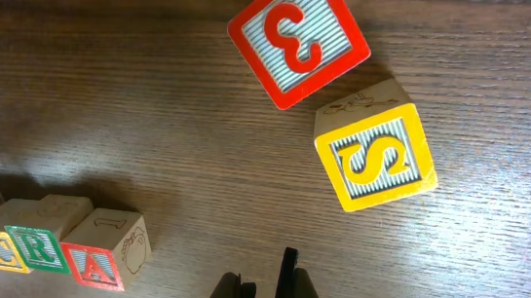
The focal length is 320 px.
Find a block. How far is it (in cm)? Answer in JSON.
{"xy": [370, 142], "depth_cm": 9.7}
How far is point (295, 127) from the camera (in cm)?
13.1
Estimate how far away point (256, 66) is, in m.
0.094
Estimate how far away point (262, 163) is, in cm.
14.3
